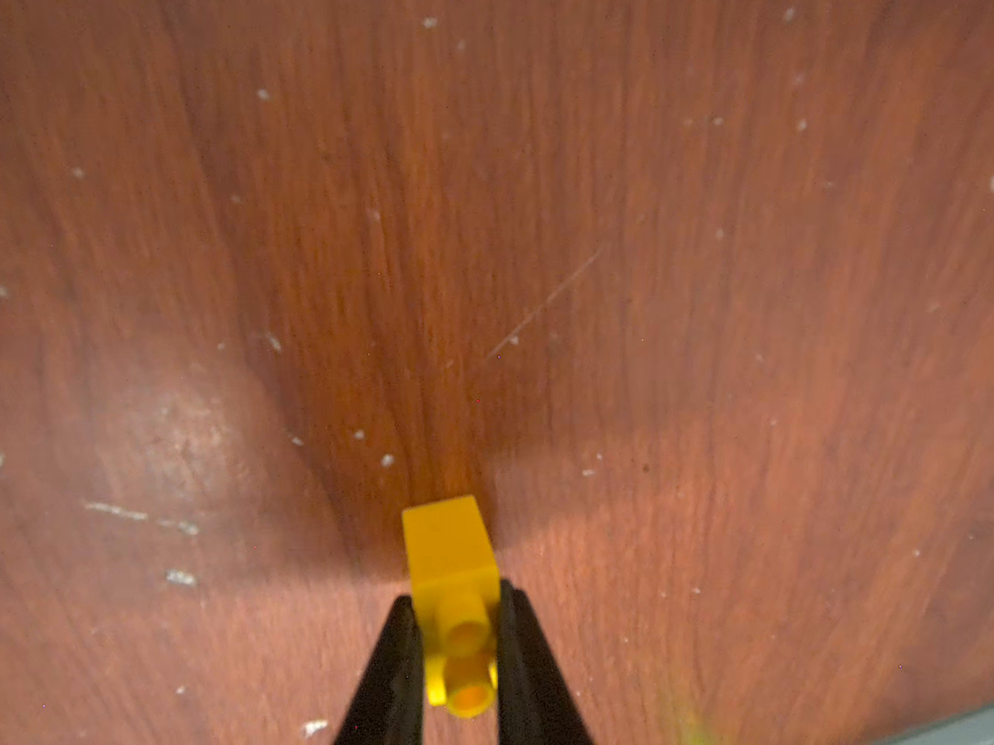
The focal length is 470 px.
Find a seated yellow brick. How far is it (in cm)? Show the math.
Pixel: (450, 556)
Opposite edges: (416, 614), (499, 602)
Apparent size = √((499 - 416)² + (614 - 602)²) = 84 px
Physical size ≈ 1.4 cm
Depth = focal length · physical size / apparent size = 470 · 1.4 / 84 = 7.8 cm
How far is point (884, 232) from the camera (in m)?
0.09
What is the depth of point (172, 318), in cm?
7.4
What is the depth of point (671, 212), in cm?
8.2
